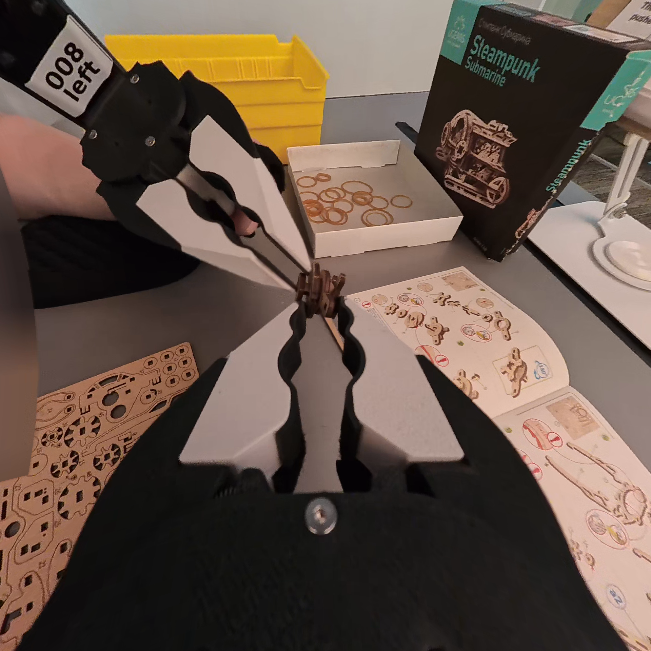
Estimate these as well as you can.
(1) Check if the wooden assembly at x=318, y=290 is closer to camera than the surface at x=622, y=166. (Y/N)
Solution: Y
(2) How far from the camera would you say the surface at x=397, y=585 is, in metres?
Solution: About 0.042m.
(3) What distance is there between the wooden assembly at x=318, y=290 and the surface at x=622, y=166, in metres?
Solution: About 0.368m, straight-line.
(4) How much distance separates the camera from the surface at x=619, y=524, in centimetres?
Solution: It's roughly 17.5cm from the lens.
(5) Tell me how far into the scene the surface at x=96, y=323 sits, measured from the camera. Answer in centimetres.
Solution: 24.4cm, roughly.
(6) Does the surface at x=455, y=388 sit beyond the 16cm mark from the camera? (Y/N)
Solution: N
